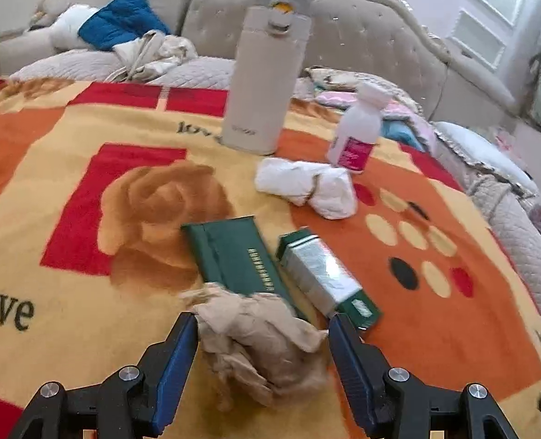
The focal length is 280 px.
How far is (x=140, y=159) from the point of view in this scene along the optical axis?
23.4 centimetres

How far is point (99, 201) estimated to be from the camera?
18.3cm

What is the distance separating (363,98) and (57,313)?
0.32 meters

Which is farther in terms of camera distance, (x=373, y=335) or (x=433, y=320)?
(x=433, y=320)

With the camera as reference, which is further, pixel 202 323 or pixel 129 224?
pixel 129 224

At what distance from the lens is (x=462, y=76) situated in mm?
1331

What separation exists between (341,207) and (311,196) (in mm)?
28

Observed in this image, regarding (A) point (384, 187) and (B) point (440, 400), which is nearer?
(B) point (440, 400)

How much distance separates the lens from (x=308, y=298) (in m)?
0.17

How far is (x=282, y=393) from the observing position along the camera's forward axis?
0.354 ft

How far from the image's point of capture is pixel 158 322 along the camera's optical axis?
13.2 cm

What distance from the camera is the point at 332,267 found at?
0.16 meters

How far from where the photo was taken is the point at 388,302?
0.18 metres

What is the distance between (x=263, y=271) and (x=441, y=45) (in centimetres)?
191.5

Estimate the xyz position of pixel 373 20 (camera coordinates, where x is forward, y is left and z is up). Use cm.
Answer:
(113.7, -52.7, 104.5)

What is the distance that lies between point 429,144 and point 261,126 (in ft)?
2.85

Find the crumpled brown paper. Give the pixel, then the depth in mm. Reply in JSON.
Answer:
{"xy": [262, 343], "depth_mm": 109}

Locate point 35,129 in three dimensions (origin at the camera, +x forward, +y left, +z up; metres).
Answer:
(0.234, 0.269, 0.115)
